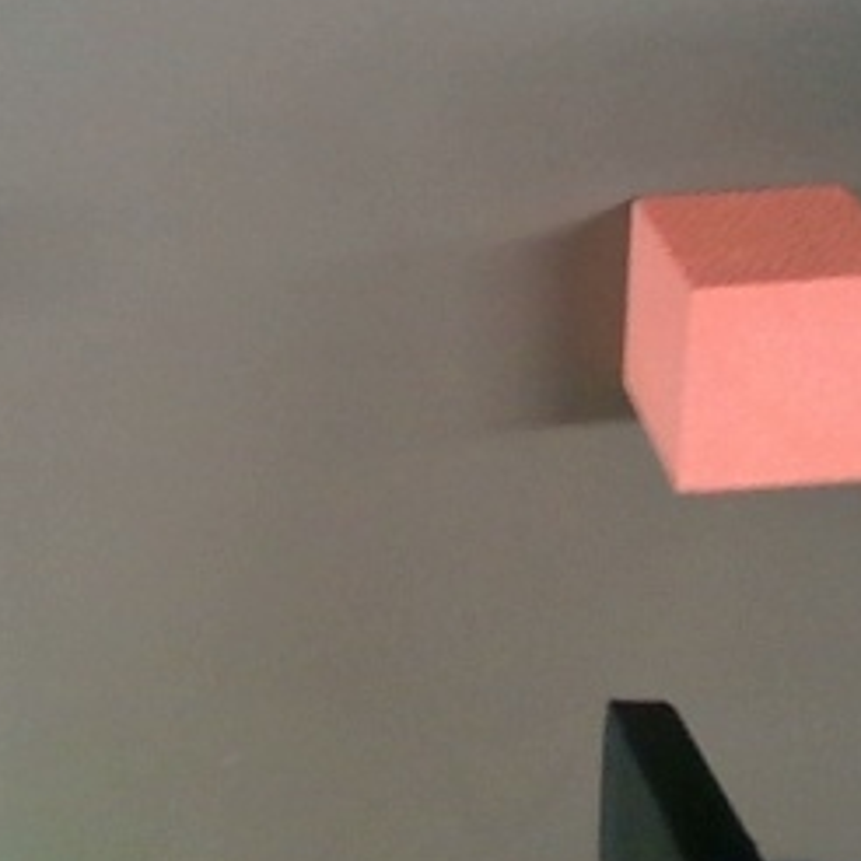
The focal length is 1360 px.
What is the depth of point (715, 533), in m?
0.441
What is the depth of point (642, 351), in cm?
38.9
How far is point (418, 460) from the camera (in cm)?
42.7
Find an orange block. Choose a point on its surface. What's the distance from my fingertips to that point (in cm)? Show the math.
Where the fingertips would meet: at (205, 765), depth ~ 16.4 cm
Orange block: at (775, 299), depth ~ 33.8 cm
Ahead = object depth - fingertip depth = 33.8 - 16.4 = 17.4 cm
Right of the fingertips ~ 13.1 cm
Down from the fingertips ~ -5.1 cm
Total distance = sqrt(ahead**2 + right**2 + down**2) = sqrt(17.4**2 + 13.1**2 + (-5.1)**2) = 22.4 cm
